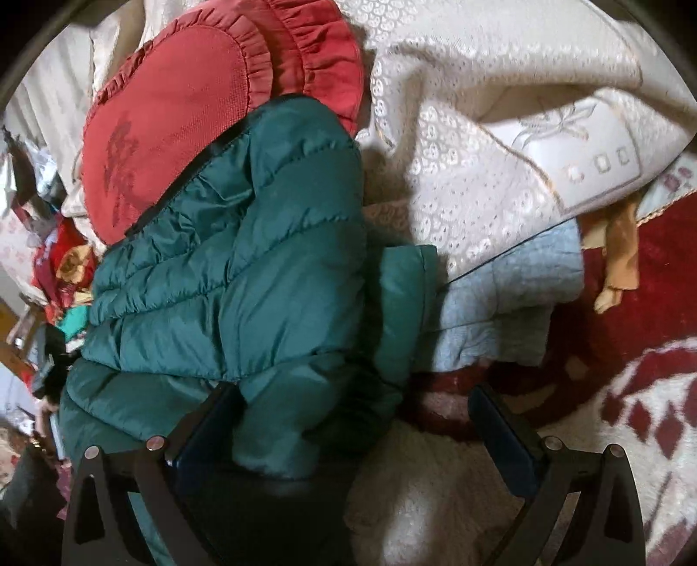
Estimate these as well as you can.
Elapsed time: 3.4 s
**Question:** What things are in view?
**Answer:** A green quilted garment, a red frilled cushion, a cream patterned fabric, a folded pale blue cloth, a red and cream patterned textile, assorted clutter at the left and dark gripper fingers.

**Question:** How far is pixel <229, 200> to the pale blue cloth seen at <501, 314>? Roughly is fine.
**Answer:** about 16 centimetres

**Question:** What distance separates the pale blue cloth seen at <501, 314> from the camera? Roughly is fine.
**Answer:** about 12 centimetres

**Question:** I want to know how far the red frilled cushion seen at <183, 122> is from the camera. Roughly is fine.
**Answer:** about 15 centimetres

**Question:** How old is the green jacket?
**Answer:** Can't tell from the photo.

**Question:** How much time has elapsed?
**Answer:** 3.4 s

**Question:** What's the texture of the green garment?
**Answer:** Shiny, puffy and quilted.

